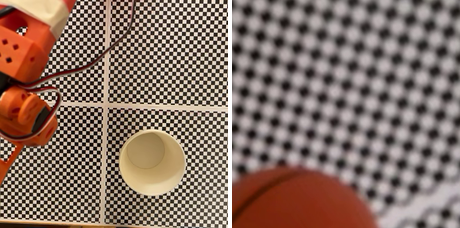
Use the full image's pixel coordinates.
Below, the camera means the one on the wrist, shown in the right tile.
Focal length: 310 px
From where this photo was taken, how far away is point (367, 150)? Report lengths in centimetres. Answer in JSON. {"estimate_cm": 15.8}
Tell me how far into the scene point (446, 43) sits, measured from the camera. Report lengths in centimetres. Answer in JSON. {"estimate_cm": 15.8}
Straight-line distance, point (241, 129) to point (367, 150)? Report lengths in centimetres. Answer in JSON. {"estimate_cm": 6.2}
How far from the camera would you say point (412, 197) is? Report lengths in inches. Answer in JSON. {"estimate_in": 6.4}
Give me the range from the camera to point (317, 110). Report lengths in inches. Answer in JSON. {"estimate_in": 6.0}
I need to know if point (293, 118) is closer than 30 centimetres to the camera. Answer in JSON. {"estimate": true}
